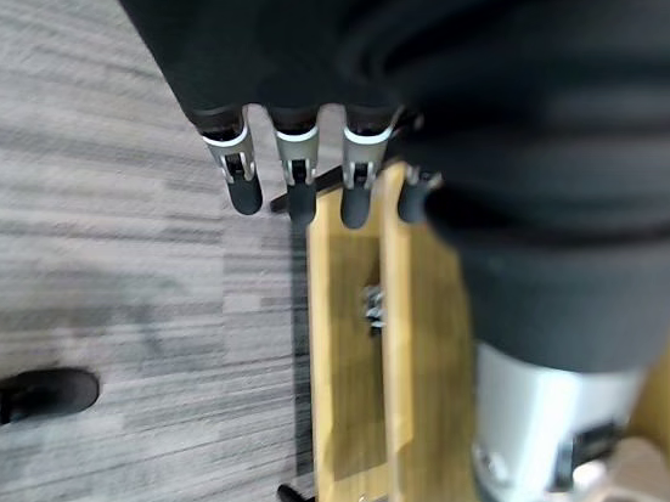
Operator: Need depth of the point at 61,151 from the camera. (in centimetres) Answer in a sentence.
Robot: The point at 61,151 has a depth from the camera of 54.6 cm.
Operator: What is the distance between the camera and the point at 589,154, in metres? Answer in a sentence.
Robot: The range from the camera to the point at 589,154 is 0.047 m.
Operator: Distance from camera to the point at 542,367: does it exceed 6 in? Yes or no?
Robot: no
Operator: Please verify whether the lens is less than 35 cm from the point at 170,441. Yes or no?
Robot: no
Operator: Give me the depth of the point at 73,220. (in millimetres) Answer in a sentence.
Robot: The camera sees the point at 73,220 at a depth of 541 mm.
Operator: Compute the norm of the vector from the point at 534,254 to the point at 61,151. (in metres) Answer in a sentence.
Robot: Measured point to point, the point at 534,254 and the point at 61,151 are 0.643 m apart.
